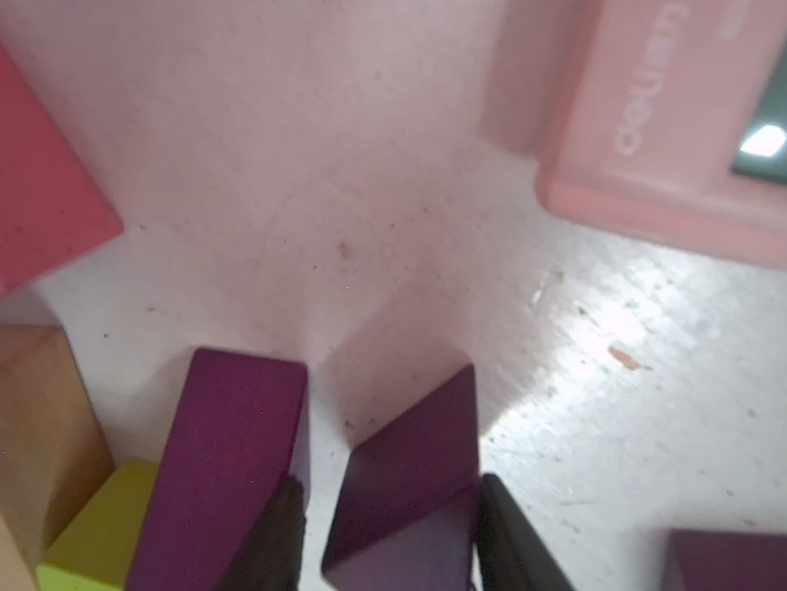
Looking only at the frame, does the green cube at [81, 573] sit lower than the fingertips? yes
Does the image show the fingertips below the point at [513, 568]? no
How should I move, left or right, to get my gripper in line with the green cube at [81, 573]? left
